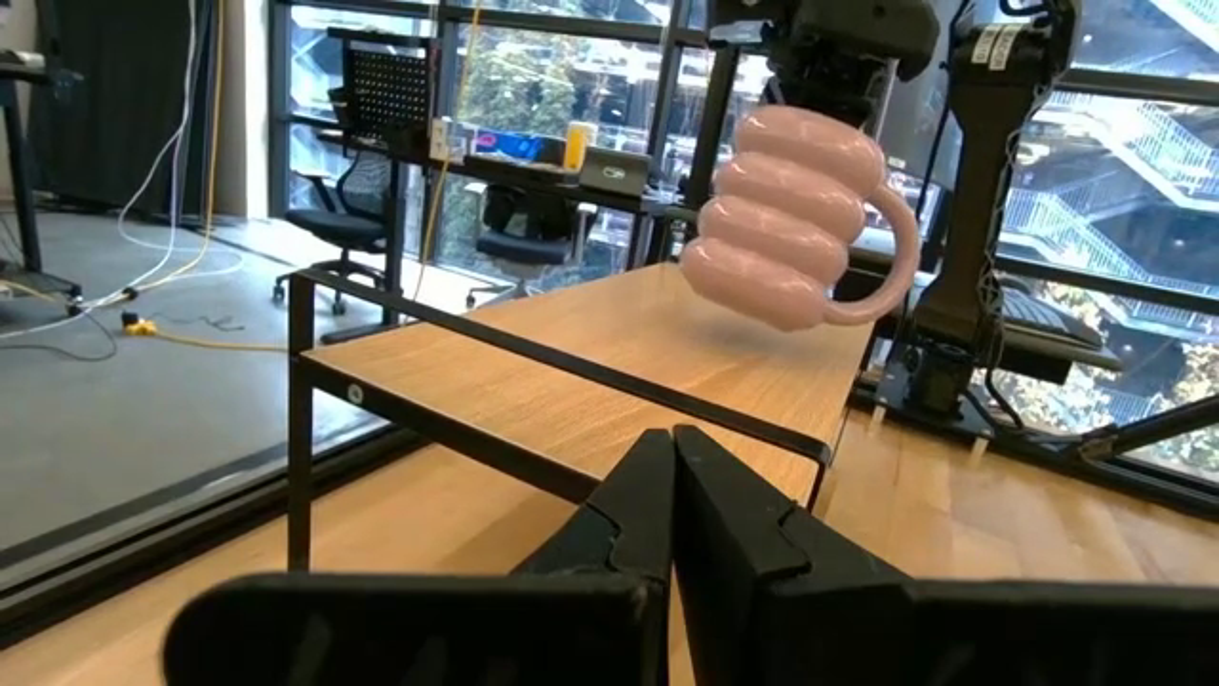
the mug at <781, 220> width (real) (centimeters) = 11.0
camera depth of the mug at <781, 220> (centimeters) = 30.2
